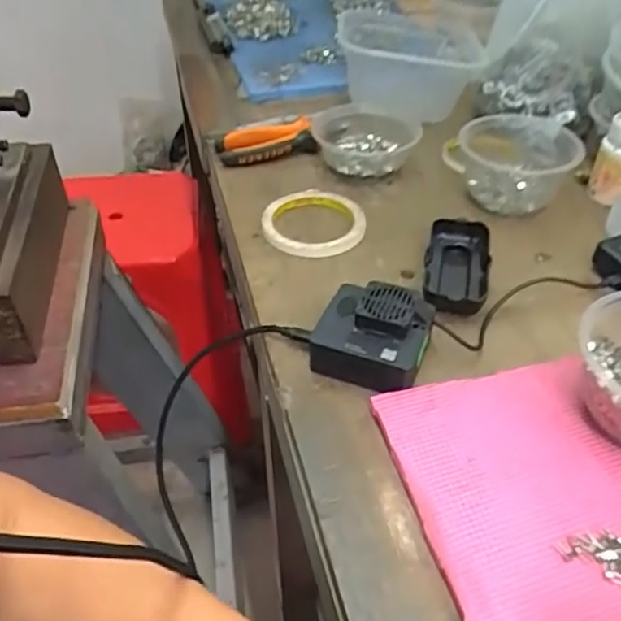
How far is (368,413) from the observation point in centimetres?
43.7

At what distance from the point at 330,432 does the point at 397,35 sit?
669 mm

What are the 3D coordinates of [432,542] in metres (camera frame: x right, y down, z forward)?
(0.071, 0.134, 0.364)

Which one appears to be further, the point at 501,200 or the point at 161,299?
the point at 161,299

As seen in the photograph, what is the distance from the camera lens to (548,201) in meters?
0.615

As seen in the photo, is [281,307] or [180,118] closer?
[281,307]

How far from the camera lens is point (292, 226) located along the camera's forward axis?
0.597 m

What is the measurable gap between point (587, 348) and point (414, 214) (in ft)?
0.760

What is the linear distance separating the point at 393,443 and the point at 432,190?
297mm

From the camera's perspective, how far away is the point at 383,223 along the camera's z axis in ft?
1.968

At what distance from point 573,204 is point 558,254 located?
0.068 meters

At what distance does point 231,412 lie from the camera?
1.318 m

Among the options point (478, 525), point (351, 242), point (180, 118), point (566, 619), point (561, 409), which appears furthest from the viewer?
point (180, 118)

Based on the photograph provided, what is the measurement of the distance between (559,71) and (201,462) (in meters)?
0.809

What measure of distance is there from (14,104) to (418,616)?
1.494 feet

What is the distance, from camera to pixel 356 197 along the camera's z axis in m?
0.638

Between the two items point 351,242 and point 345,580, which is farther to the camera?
point 351,242

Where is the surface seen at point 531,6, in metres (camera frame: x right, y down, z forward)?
(0.241, -0.332, 0.689)

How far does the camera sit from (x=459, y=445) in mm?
409

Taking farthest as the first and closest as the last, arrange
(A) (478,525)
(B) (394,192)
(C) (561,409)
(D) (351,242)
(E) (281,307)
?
(B) (394,192), (D) (351,242), (E) (281,307), (C) (561,409), (A) (478,525)

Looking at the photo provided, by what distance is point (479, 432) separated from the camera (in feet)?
1.366

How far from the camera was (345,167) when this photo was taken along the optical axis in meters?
0.649

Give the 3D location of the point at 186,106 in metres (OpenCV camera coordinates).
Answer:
(-0.158, -0.260, 0.801)
